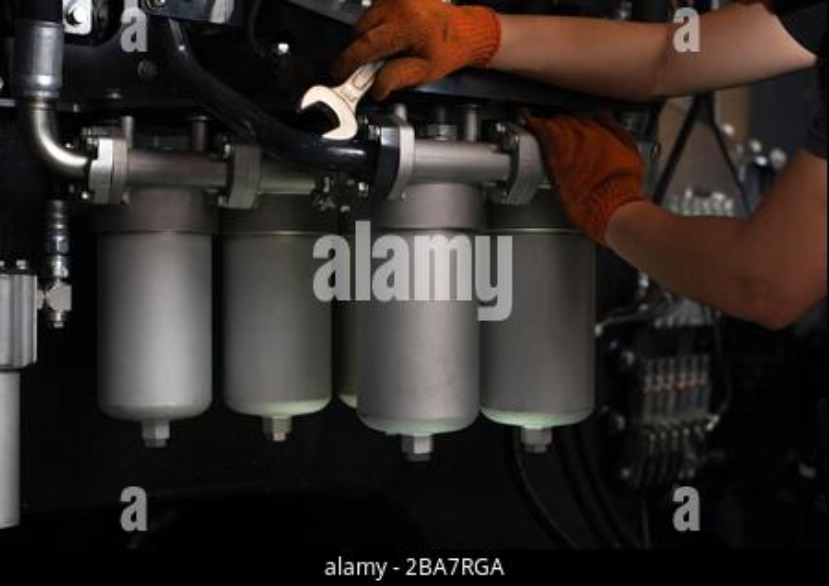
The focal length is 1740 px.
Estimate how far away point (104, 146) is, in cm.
177.1
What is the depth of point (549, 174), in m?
1.904
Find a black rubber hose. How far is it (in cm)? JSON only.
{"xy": [253, 113], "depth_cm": 174.4}
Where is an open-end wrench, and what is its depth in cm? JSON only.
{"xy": [341, 100], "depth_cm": 177.0}
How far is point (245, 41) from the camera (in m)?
1.837
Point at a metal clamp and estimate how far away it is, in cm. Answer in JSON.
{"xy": [393, 155], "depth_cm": 178.4}
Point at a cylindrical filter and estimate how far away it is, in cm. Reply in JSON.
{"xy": [422, 330], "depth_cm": 185.6}
